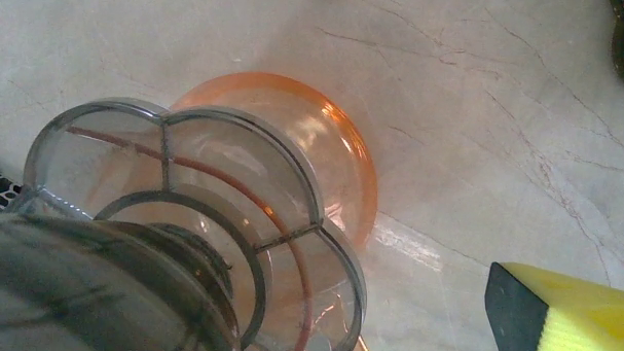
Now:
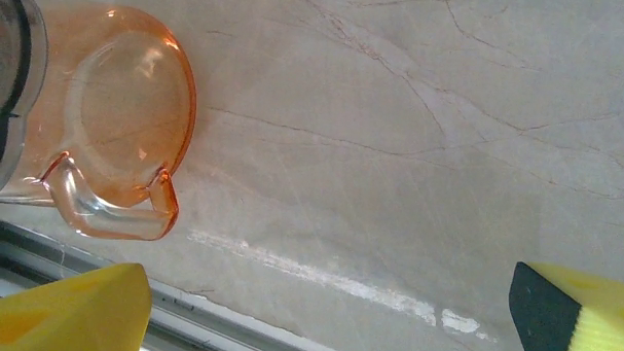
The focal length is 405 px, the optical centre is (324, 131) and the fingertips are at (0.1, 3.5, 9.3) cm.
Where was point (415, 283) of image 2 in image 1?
out of view
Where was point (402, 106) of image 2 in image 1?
[582, 267]
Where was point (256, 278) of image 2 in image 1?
out of view
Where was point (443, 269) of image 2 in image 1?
out of view
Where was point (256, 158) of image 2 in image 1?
[414, 270]
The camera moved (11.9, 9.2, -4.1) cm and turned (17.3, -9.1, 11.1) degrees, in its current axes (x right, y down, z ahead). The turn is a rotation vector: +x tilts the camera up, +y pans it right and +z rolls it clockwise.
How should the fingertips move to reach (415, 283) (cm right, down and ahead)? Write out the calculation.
Same point in image 1: out of view, so can't triangulate
Depth ≈ 17.0 cm
Right of the camera = (x - centre x) × depth / focal length = (415 - 324) × 17.0 / 405 = 3.8 cm
Down from the camera = (y - centre y) × depth / focal length = (283 - 131) × 17.0 / 405 = 6.4 cm
Offset = (right, down, depth) - fingertips = (3.8, 6.4, 17.0) - (0.1, 3.5, 9.3) = (3.7, 2.9, 7.7) cm
Between the fingers? no
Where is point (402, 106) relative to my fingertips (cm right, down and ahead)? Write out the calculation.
Same point in image 1: (582, 267)
Lens distortion: small
With the camera's turn undone = (582, 267) rotated by (-17.3, 9.1, -11.1) degrees = (781, 376)
Parallax in x = 781 - 402 = 379 px
Pixels from centre = 781 - 324 = 457 px
Depth = (focal length × move right - pixels from centre × move ahead) / parallax = (405 × 11.9 - 457 × (-4.1)) / 379 = (4819.5 - (-1873.7)) / 379 = 6693.2 / 379 = 17.7 cm
Right of the camera = (x - centre x) × depth / focal length = (402 - 324) × 17.7 / 405 = 3.4 cm
Down from the camera = (y - centre y) × depth / focal length = (106 - 131) × 17.7 / 405 = -1.1 cm
Offset = (right, down, depth) - fingertips = (3.4, -1.1, 17.7) - (0.1, 3.5, 9.3) = (3.3, -4.6, 8.4) cm
Between the fingers? no
